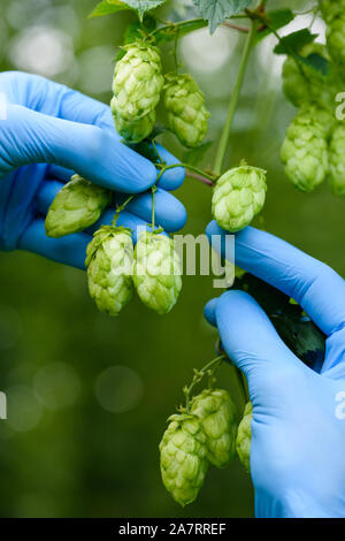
Q1. Need depth of the plant stem at (x=234, y=104) from the camera. (Unit: mm) Digits only.
A1. 405

Q2. Where along the depth axis is the hop cone at (x=110, y=268), counting from the camera in mm? Digits only.
A2. 357

Q3. Depth estimate for the green leaf at (x=286, y=320), please. (Unit: mm) Digits only.
A3. 412

Q4. What's the camera depth reading for point (x=335, y=371) in mm? Digits only.
A4. 392

Q5. depth of point (x=275, y=386)
(Unit: mm) Digits only.
A5. 376

Q6. Give the depth of point (x=107, y=239) relative to the camera. (Unit: mm) Digits only.
A6. 365

